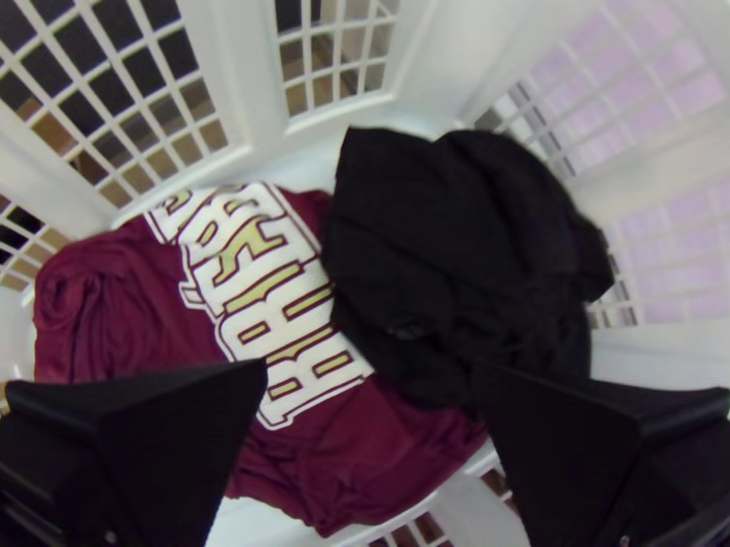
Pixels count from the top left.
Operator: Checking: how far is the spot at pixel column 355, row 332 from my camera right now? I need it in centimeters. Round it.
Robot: 20 cm.
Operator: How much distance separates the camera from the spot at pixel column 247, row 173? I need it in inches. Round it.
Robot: 10 in.
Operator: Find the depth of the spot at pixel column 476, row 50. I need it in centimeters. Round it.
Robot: 20 cm.
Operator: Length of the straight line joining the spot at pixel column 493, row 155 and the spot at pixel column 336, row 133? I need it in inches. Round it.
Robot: 5 in.
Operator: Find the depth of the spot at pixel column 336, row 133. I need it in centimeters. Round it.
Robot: 26 cm.
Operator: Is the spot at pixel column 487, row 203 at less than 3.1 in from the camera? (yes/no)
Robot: No.
